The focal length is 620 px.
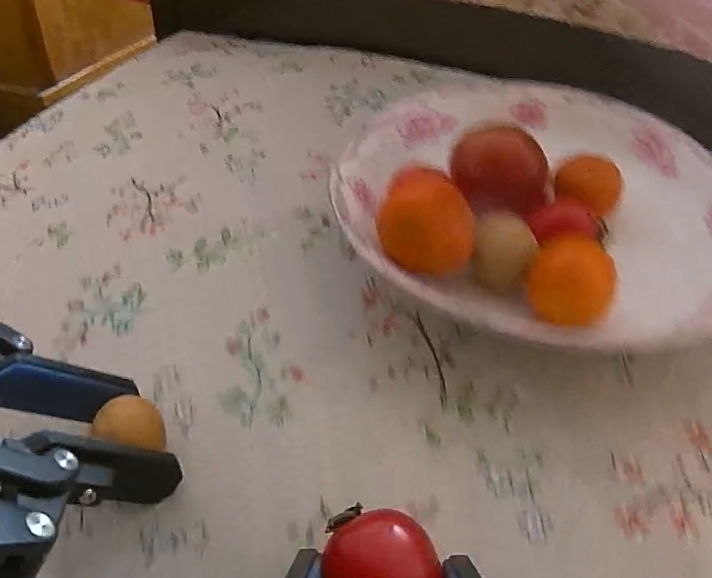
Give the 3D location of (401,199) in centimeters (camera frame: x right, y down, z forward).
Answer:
(1.6, -3.2, 22.0)

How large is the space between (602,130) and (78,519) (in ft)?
0.969

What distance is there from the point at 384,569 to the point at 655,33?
1.078ft

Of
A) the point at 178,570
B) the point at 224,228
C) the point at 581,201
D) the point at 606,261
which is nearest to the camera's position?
the point at 178,570

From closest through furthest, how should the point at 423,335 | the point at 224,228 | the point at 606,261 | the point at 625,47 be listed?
1. the point at 606,261
2. the point at 423,335
3. the point at 224,228
4. the point at 625,47

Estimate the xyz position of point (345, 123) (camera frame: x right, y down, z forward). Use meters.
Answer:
(-0.006, -0.097, 0.354)

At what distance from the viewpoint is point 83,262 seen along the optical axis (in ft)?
0.913

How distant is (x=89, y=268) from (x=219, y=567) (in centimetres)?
16.4

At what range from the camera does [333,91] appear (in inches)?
15.18

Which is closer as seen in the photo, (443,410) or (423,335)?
(443,410)

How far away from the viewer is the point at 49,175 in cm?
34.0

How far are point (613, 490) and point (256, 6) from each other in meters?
0.427

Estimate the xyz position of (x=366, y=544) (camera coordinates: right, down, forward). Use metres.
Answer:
(0.002, 0.054, 0.126)

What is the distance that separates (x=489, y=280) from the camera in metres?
0.228

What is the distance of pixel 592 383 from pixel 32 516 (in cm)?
18.4

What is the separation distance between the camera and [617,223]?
266mm

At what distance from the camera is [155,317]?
0.816 ft

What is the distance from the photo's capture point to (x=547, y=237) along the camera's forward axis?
23.5 cm

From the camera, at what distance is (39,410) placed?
175 mm

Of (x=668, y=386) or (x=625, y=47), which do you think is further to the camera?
(x=625, y=47)

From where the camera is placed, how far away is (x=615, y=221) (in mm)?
267

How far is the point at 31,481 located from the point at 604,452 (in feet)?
0.564

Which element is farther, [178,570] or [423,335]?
[423,335]
